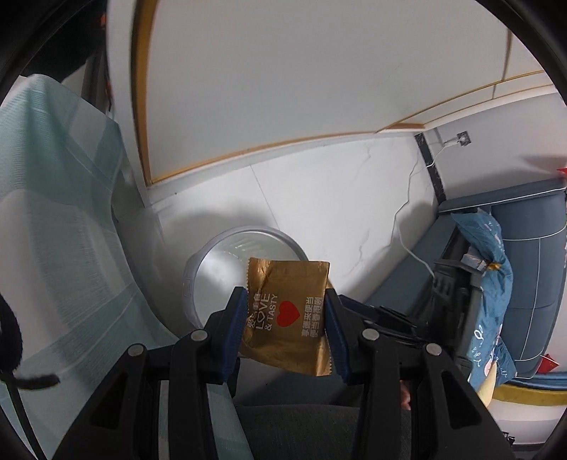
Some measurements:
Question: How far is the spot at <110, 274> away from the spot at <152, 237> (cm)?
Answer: It comes to 31.1 cm.

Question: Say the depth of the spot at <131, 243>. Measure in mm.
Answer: 371 mm or so.

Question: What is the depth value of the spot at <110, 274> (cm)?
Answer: 12.1 cm from the camera.

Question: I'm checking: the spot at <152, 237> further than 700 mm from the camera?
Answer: No

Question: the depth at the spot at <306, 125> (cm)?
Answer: Estimated at 39.6 cm.

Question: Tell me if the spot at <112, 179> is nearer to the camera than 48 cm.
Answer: Yes

